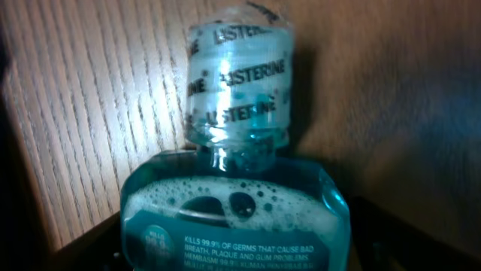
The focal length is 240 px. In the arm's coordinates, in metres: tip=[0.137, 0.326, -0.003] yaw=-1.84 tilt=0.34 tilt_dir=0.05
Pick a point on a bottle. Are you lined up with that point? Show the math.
Bottle: at (231, 208)
Spot straight below the gripper: (240, 213)
Offset right in the image ≈ 0.002 m
Offset up in the image ≈ 0.019 m
Image right, in the arm's axes = (cos(yaw), sin(yaw)) = (cos(-1.84), sin(-1.84)) = (-0.266, -0.964)
Image up, in the arm's axes = (-sin(yaw), cos(yaw)) = (0.964, -0.266)
Move = offset right · image right + offset up · image up = 0.002 · (-0.266, -0.964) + 0.019 · (0.964, -0.266) = (0.018, -0.007) m
Goal = tip + move = (0.137, 0.326) + (0.018, -0.007) = (0.155, 0.319) m
Distance to move = √(0.018² + (-0.007)²) = 0.019 m
Lined up (within 0.02 m)? 0.019 < 0.02, so yes
